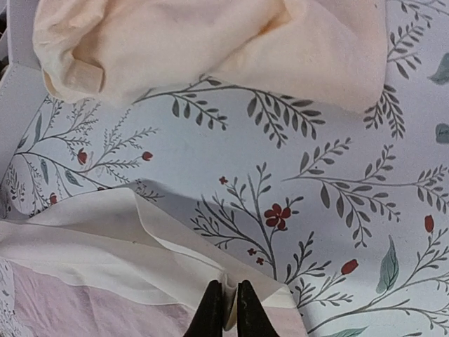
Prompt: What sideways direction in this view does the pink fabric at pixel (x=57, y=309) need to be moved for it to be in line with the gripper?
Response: Right.

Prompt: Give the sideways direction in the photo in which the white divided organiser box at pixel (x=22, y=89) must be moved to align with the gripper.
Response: Right.

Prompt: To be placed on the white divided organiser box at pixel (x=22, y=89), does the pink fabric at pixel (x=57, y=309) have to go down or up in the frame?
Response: Up.

